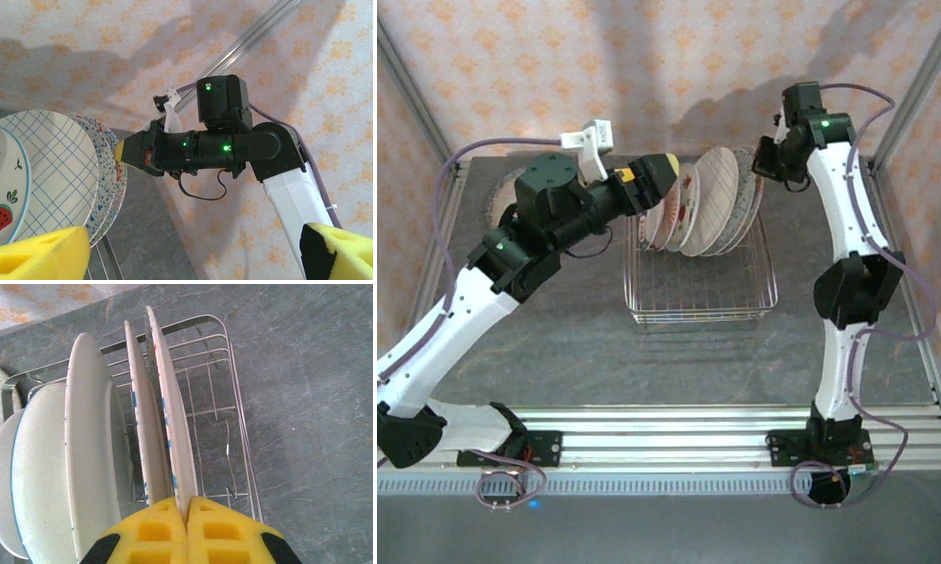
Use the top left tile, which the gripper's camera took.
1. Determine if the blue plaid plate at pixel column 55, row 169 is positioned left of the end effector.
yes
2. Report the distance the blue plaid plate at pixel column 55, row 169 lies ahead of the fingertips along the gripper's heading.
10.0 inches
